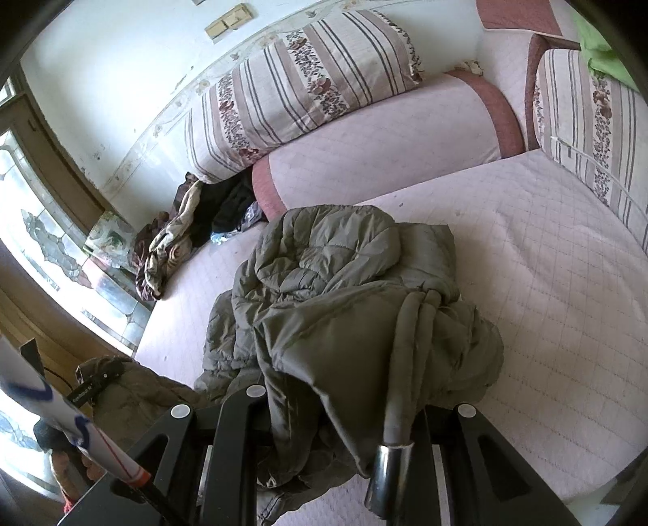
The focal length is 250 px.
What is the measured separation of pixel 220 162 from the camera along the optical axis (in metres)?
0.686

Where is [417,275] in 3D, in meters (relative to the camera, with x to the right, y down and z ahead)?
(0.126, -0.001, 0.315)

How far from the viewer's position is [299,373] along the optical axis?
70 mm

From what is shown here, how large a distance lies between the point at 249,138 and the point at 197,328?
0.552 metres

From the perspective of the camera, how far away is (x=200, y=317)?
2.051 ft

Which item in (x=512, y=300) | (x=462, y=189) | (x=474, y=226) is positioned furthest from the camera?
(x=462, y=189)

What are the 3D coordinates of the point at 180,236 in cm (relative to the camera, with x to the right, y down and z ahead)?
(-54.8, -15.6, 84.6)

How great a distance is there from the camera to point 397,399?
0.064 meters

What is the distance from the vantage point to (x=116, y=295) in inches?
37.30

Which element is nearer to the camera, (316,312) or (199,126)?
(316,312)

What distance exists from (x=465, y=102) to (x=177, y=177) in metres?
1.140

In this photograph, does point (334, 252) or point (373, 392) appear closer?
point (373, 392)

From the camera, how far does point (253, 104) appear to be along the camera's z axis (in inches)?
22.36

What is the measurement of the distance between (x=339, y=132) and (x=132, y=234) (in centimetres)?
115.1

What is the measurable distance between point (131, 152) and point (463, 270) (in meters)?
1.383

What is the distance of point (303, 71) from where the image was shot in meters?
0.495

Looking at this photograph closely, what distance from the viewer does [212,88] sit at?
61.7 centimetres
